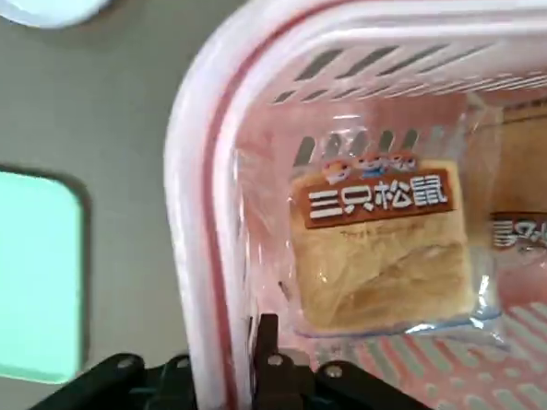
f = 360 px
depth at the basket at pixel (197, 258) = 8 centimeters
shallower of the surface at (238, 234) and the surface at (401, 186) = the surface at (238, 234)
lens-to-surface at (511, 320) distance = 23 centimeters
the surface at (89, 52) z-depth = 36 centimeters
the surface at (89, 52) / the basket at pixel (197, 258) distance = 38 centimeters
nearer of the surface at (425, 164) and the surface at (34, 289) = the surface at (425, 164)
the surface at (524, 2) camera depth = 7 centimeters
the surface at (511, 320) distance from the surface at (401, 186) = 12 centimeters
